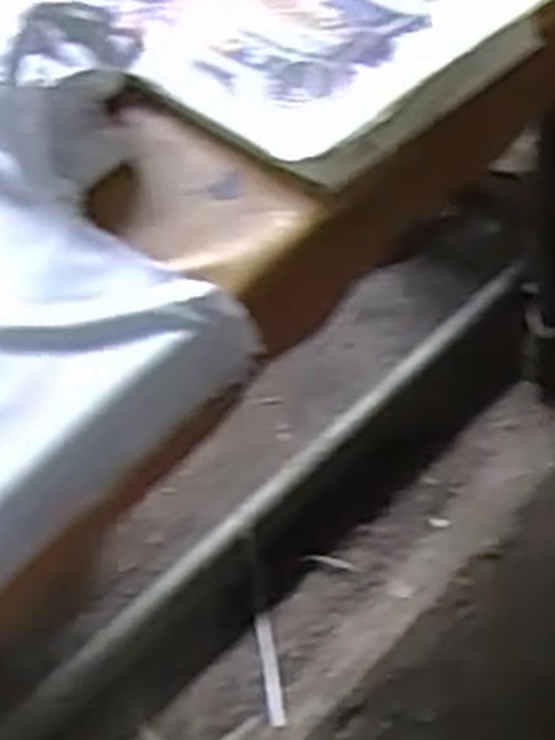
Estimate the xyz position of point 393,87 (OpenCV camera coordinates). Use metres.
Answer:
(0.097, -0.236, 0.945)

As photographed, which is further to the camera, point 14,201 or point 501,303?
point 501,303

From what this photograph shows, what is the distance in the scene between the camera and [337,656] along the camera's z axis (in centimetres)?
144.7

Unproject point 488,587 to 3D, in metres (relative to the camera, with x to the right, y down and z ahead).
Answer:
(0.260, 0.266, 1.405)

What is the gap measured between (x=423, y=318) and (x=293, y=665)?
1.946 ft

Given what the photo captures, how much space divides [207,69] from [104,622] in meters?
0.784

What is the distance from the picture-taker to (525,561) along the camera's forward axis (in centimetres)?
141.0

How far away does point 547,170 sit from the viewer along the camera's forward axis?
1.825 metres

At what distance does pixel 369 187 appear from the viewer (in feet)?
2.952

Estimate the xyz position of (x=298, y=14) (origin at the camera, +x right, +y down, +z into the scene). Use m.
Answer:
(0.019, -0.325, 1.042)

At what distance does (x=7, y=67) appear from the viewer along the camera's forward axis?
95.1cm

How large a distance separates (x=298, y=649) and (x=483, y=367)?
19.40 inches

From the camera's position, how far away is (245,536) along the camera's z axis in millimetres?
1512

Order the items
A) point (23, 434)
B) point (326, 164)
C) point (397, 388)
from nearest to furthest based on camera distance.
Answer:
point (23, 434), point (326, 164), point (397, 388)

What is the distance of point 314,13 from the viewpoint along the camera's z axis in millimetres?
1043

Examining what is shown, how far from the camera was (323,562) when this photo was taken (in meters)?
1.539

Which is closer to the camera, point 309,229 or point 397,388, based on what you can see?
point 309,229

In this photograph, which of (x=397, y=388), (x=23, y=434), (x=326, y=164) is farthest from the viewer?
(x=397, y=388)

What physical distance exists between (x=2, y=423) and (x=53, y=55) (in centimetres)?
32.8

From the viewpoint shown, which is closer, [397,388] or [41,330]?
[41,330]

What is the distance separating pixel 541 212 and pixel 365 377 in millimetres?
418

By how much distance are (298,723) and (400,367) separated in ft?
1.719

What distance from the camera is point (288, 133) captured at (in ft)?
3.084
